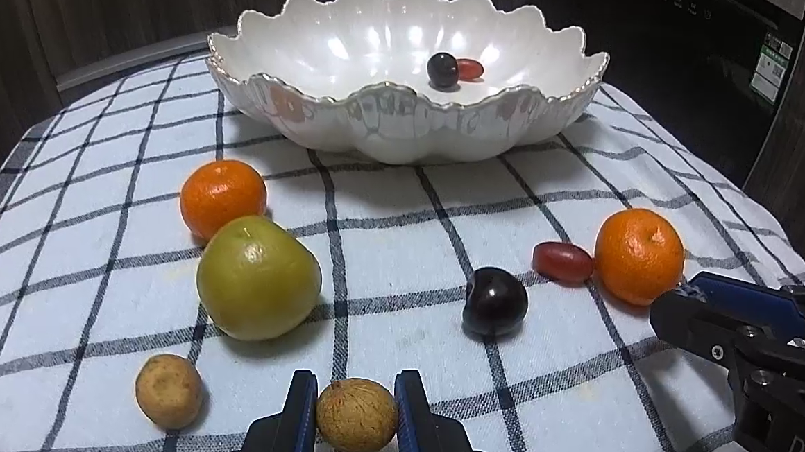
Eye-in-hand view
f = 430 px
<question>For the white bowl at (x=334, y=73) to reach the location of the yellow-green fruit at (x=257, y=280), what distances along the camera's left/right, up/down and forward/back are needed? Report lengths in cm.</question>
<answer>1.5 cm left, then 17.8 cm down, then 19.9 cm back</answer>
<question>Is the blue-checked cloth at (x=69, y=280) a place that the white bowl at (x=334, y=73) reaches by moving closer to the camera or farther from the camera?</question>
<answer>closer</answer>
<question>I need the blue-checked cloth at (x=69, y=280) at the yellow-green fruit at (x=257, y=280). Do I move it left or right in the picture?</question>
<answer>right</answer>
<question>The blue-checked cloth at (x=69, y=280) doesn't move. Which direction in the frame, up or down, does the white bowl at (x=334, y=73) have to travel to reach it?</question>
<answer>down</answer>
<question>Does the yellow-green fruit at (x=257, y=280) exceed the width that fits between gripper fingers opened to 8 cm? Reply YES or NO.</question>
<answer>NO</answer>
